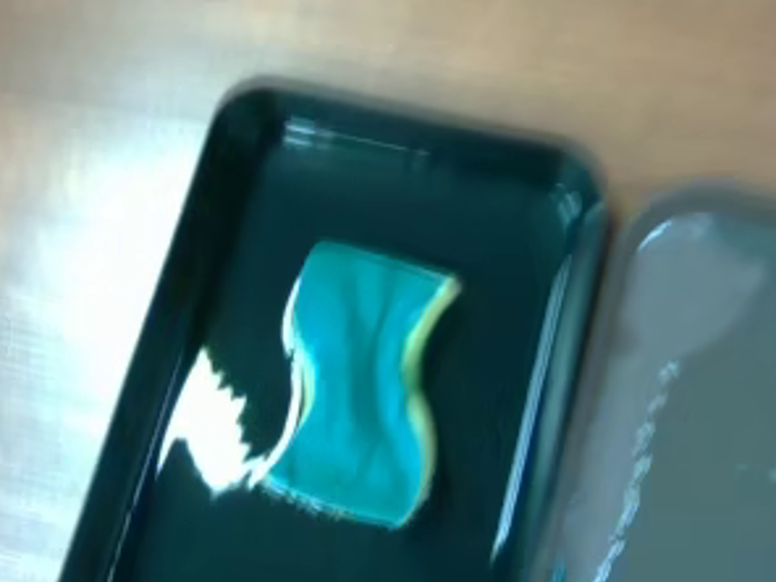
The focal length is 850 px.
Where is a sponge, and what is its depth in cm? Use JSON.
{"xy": [360, 384], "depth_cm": 36.6}
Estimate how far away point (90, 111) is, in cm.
44.7
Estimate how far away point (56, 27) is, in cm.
46.2
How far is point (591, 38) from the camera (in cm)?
43.8
